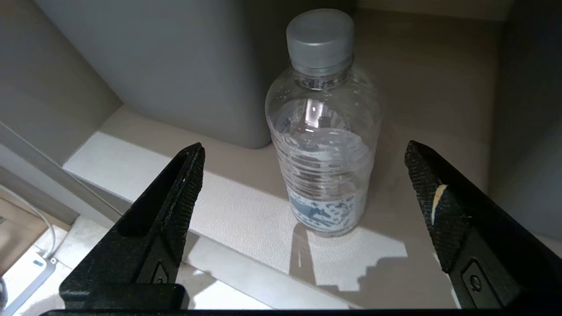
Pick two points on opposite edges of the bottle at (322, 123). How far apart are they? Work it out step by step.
Actual span ≈ 6.8 cm
Edge pixels: (272, 137), (380, 108)
Apparent span = √((380 − 272)² + (137 − 108)²) = 112 px
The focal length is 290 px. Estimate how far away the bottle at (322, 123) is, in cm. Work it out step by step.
Depth = focal length × actual span / apparent span = 290 × 6.8 / 112 = 17.6 cm
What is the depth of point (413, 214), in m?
0.27
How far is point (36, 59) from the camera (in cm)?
31.6
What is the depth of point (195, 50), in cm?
23.1
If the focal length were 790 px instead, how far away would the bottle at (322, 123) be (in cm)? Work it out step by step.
Depth = focal length × actual span / apparent span = 790 × 6.8 / 112 = 48.0 cm
